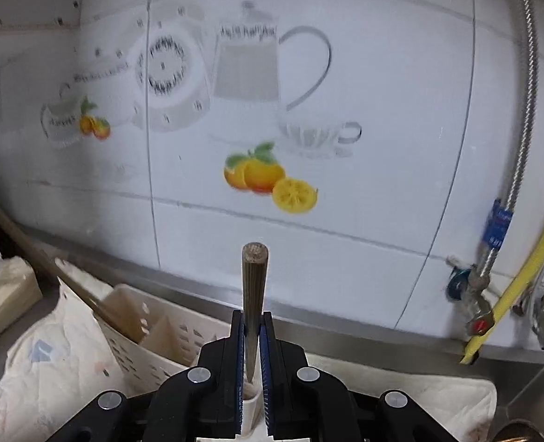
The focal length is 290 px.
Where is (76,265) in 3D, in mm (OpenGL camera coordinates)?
(-326, -68, -395)

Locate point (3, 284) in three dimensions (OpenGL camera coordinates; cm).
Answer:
(-51.1, -10.8, -35.6)

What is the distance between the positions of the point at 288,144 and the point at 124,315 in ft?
0.899

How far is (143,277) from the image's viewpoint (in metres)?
0.365

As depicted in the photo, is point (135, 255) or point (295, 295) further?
point (135, 255)

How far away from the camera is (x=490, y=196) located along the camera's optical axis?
0.753ft

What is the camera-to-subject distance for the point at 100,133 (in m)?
0.316

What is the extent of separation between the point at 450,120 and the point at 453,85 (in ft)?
0.112

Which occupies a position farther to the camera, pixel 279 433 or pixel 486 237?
pixel 486 237

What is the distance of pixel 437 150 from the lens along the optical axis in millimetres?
232

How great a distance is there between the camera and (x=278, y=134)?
0.879ft

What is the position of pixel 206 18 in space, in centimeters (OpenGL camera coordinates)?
(-5.9, 20.6, -23.1)

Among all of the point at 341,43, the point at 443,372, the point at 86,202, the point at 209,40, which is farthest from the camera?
the point at 86,202

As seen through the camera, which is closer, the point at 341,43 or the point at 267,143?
the point at 341,43

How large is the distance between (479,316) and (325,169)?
20.8 cm

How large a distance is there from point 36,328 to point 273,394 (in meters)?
0.488

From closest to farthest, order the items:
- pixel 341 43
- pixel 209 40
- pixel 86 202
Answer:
pixel 341 43, pixel 209 40, pixel 86 202

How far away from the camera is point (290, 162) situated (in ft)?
0.908

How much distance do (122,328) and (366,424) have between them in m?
0.322

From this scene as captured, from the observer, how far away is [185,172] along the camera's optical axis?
0.310m

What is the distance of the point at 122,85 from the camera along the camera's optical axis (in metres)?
0.281

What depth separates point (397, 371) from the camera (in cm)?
31.5

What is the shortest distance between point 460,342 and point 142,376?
40.7 cm
